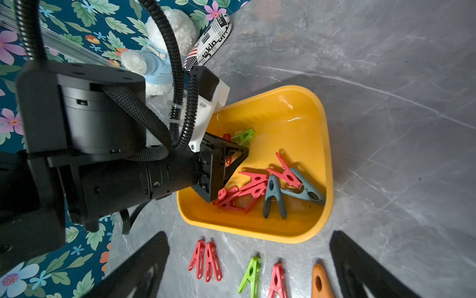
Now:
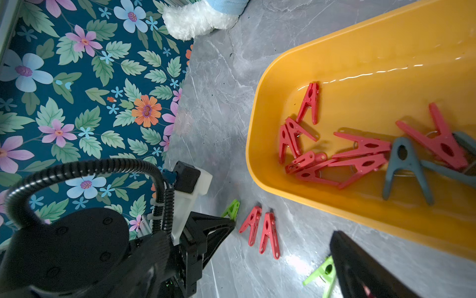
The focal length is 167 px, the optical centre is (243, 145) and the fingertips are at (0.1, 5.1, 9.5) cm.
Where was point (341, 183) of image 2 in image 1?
[245, 208]
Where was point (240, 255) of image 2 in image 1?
[192, 293]
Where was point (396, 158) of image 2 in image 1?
[268, 189]
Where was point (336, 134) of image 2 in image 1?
[240, 172]
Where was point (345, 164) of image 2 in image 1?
[246, 193]
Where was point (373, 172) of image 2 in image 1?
[261, 195]
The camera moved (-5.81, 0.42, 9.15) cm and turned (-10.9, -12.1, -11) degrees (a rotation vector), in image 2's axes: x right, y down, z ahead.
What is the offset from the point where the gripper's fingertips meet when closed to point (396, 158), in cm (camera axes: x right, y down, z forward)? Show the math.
Same point in image 1: (268, 189)
Lens distortion: small
Without the rotation = (268, 189) rotated by (10.9, 12.1, 11) degrees = (298, 165)
Disparity in x = 298 - 396 = -98 px
Pixels from centre = 298 - 243 = 55 px
Depth = (focal length * move right - pixels from centre * move ahead) / disparity = (167 * (-5.81) - 55 * 9.15) / (-98) = (-970.27 - 503.25) / (-98) = -1473.52 / (-98) = 15.0 cm
Right of the camera = (x - centre x) * depth / focal length = (396 - 243) * 15.0 / 167 = 13.7 cm
Down from the camera = (y - centre y) * depth / focal length = (158 - 145) * 15.0 / 167 = 1.2 cm
Offset = (right, down, depth) - fingertips = (13.7, 1.2, 15.0) - (0.1, 5.1, 9.5) = (13.6, -3.9, 5.5) cm
Is that point where the fingertips would close? no
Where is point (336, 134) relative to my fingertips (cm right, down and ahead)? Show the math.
Same point in image 1: (240, 172)
Lens distortion: small
Without the rotation = (240, 172) rotated by (10.9, 12.1, 11) degrees = (273, 143)
Disparity in x = 273 - 336 = -63 px
Pixels from centre = 273 - 243 = 30 px
Depth = (focal length * move right - pixels from centre * move ahead) / disparity = (167 * (-5.81) - 30 * 9.15) / (-63) = (-970.27 - 274.5) / (-63) = -1244.77 / (-63) = 19.8 cm
Right of the camera = (x - centre x) * depth / focal length = (336 - 243) * 19.8 / 167 = 11.0 cm
Down from the camera = (y - centre y) * depth / focal length = (134 - 145) * 19.8 / 167 = -1.3 cm
Offset = (right, down, depth) - fingertips = (11.0, -1.3, 19.8) - (0.1, 5.1, 9.5) = (10.9, -6.4, 10.3) cm
Is that point where the fingertips would close? no
